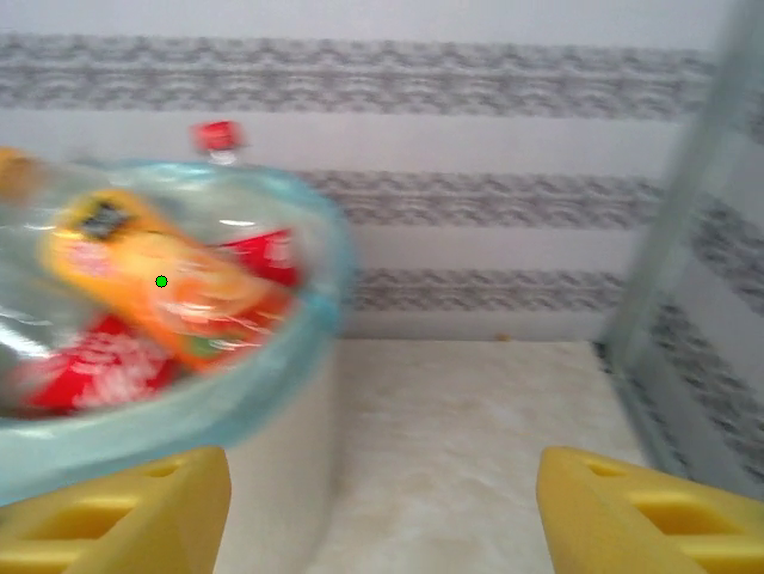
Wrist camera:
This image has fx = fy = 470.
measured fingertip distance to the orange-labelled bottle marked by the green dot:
0.180 m.
